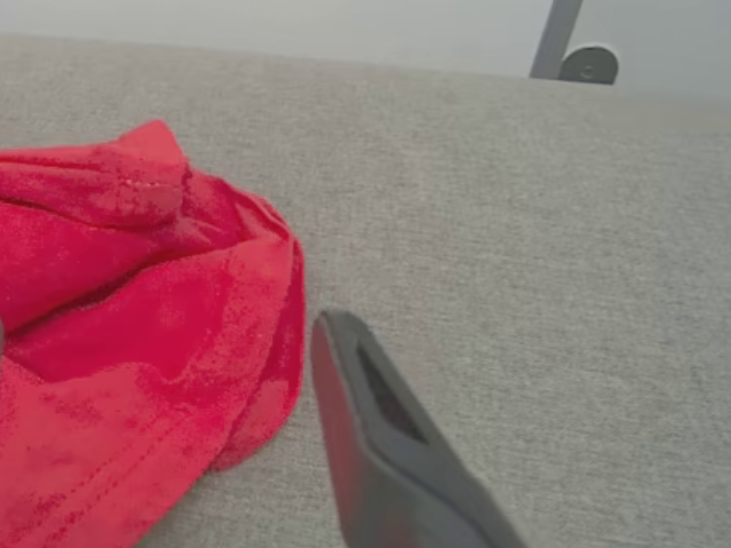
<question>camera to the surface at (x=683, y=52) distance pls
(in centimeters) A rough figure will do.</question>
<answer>~73 centimeters</answer>
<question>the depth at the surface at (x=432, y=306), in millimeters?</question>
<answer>~271 millimeters</answer>
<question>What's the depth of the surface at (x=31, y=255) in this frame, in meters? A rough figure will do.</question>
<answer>~0.19 meters</answer>
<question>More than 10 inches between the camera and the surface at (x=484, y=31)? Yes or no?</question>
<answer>yes</answer>
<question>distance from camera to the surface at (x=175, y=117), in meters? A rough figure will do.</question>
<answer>~0.33 meters</answer>
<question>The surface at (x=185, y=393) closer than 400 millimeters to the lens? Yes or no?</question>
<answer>yes</answer>
